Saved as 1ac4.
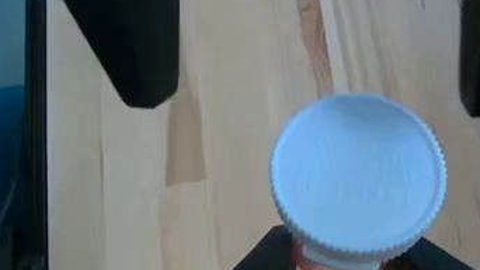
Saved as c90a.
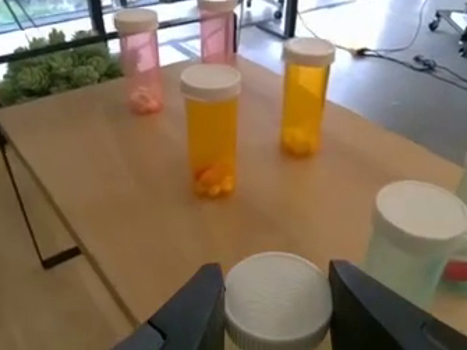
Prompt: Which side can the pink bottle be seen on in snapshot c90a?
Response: left

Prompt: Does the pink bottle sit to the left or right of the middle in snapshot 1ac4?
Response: right

